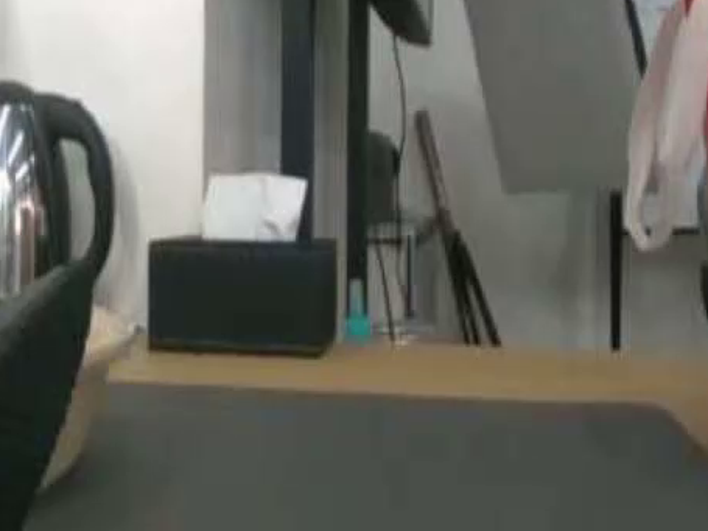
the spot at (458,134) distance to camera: 2.96 m
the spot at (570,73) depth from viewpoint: 1.75 m
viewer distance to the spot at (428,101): 2.97 m
